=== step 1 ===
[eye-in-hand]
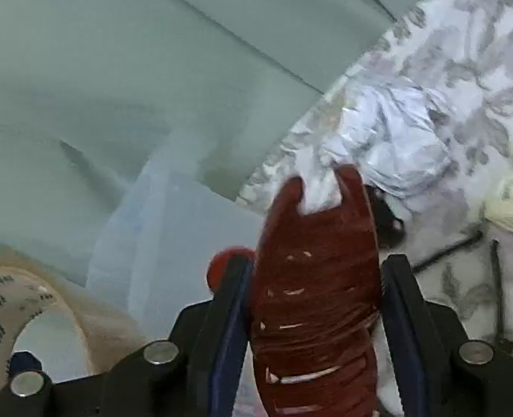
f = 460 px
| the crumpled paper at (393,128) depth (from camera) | 31.0 cm |
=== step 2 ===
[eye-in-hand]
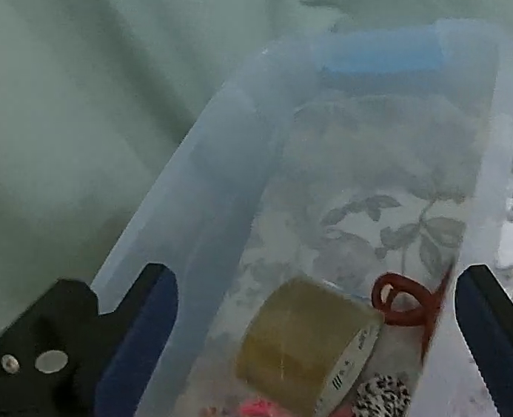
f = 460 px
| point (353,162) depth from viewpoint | 43.9 cm |
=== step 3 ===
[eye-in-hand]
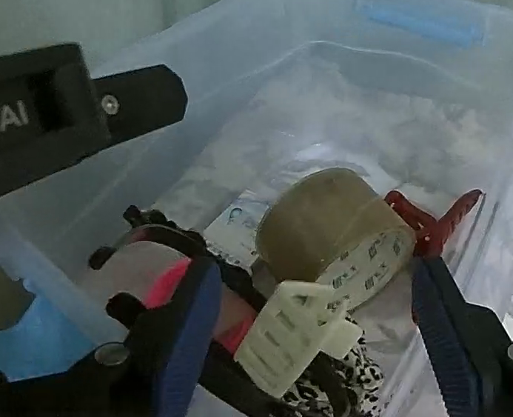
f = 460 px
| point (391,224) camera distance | 25.0 cm |
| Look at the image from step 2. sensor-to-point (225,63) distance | 42.0 cm |
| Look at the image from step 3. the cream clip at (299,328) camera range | 18.9 cm |
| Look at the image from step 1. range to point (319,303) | 11.6 cm |
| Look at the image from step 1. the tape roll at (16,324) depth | 18.5 cm |
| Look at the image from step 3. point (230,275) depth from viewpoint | 24.5 cm |
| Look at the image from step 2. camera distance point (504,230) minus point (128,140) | -11.0 cm |
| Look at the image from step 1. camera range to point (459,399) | 7.1 cm |
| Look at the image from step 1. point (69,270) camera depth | 64.3 cm |
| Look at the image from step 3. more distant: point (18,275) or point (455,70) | Point (455,70) |
